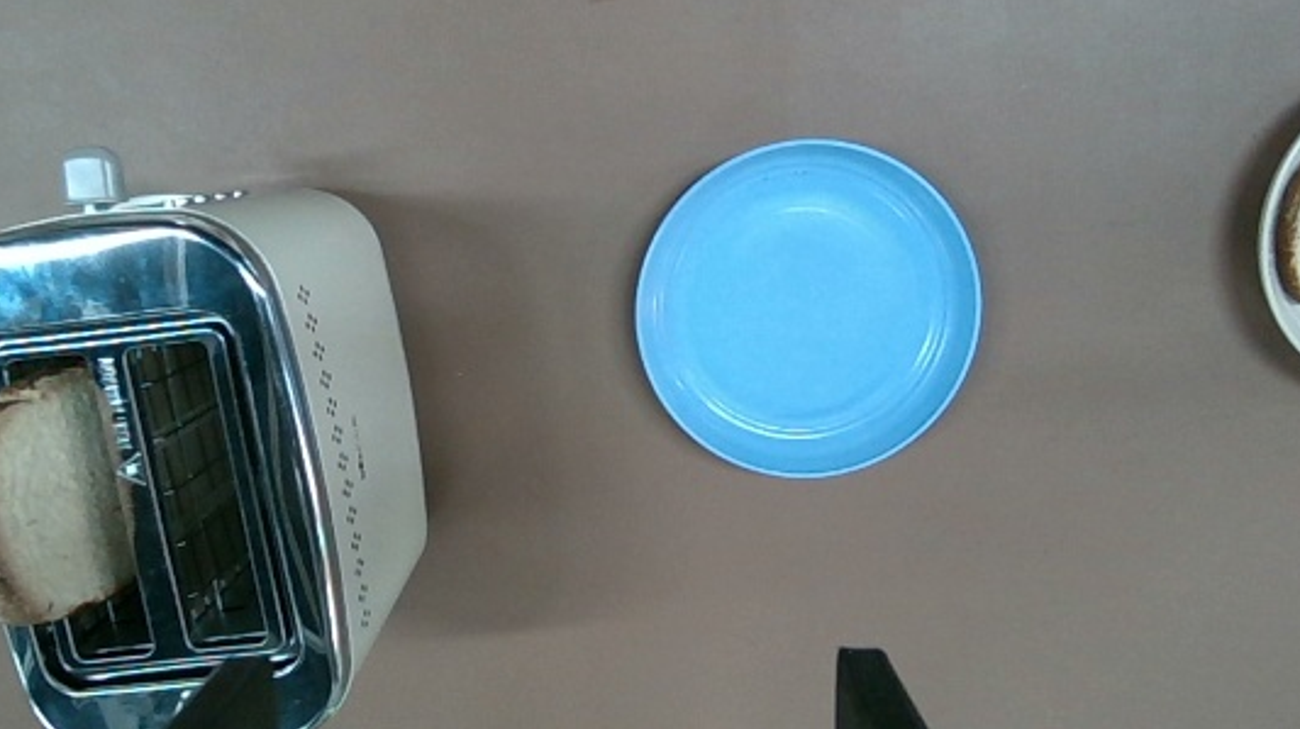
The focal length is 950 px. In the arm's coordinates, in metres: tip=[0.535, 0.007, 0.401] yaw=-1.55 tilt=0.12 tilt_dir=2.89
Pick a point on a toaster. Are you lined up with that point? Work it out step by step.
Toaster: pixel (228, 315)
Spot straight below the gripper: (626, 279)
Gap right in the picture ≈ -0.158 m
Gap up in the picture ≈ 0.019 m (measured parallel to the ground, though from here the point appears below the landing spot)
Picture right, in the arm's axes = (cos(yaw), sin(yaw)) = (cos(-1.55), sin(-1.55)) = (0.021, -1.000)
Picture up, in the arm's axes = (-sin(yaw), cos(yaw)) = (1.000, 0.021)
Move = gap right * picture right + gap up * picture up = -0.158 * (0.021, -1.000) + 0.019 * (1.000, 0.021) = (0.016, 0.158) m
Target = tip + move = (0.535, 0.007) + (0.016, 0.158) = (0.551, 0.165) m
Distance to move = sqrt(0.016^2 + 0.158^2) = 0.159 m
Lined up (within 0.02 m)? 0.159 >= 0.02, so no
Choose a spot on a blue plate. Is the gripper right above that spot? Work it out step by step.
Blue plate: pixel (806, 291)
Spot straight below the gripper: (626, 279)
Gap right in the picture ≈ 0.107 m
Gap up in the picture ≈ -0.007 m
Picture right, in the arm's axes = (cos(yaw), sin(yaw)) = (cos(-1.55), sin(-1.55)) = (0.021, -1.000)
Picture up, in the arm's axes = (-sin(yaw), cos(yaw)) = (1.000, 0.021)
Move = gap right * picture right + gap up * picture up = 0.107 * (0.021, -1.000) + (-0.007) * (1.000, 0.021) = (-0.005, -0.107) m
Target = tip + move = (0.535, 0.007) + (-0.005, -0.107) = (0.530, -0.100) m
Distance to move = sqrt((-0.005)^2 + (-0.107)^2) = 0.107 m
Lined up (within 0.02 m)? 0.107 >= 0.02, so no
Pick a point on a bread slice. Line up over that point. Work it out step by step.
Bread slice: pixel (37, 503)
Spot straight below the gripper: (626, 279)
Gap right in the picture ≈ -0.233 m
Gap up in the picture ≈ -0.052 m
Picture right, in the arm's axes = (cos(yaw), sin(yaw)) = (cos(-1.55), sin(-1.55)) = (0.021, -1.000)
Picture up, in the arm's axes = (-sin(yaw), cos(yaw)) = (1.000, 0.021)
Move = gap right * picture right + gap up * picture up = -0.233 * (0.021, -1.000) + (-0.052) * (1.000, 0.021) = (-0.057, 0.232) m
Target = tip + move = (0.535, 0.007) + (-0.057, 0.232) = (0.478, 0.239) m
Distance to move = sqrt((-0.057)^2 + 0.232^2) = 0.239 m
Lined up before moving (within 0.02 m)? 0.239 >= 0.02, so no
